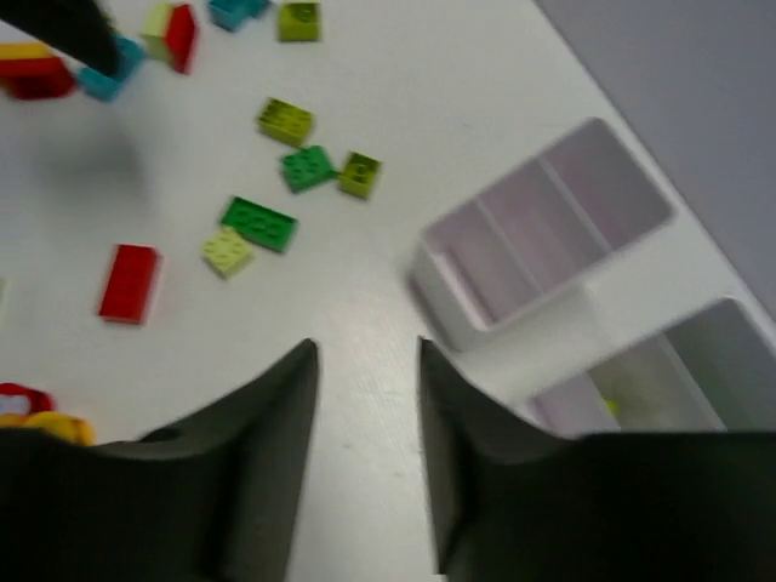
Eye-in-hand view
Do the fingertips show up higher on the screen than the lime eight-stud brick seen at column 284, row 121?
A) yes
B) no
B
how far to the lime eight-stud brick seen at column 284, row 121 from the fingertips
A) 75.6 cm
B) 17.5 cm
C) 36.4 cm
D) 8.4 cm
C
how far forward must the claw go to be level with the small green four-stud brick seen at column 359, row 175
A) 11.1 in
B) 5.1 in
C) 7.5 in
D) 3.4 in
A
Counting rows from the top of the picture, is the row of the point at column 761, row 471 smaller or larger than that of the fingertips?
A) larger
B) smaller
A
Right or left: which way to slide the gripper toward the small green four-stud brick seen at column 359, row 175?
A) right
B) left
B
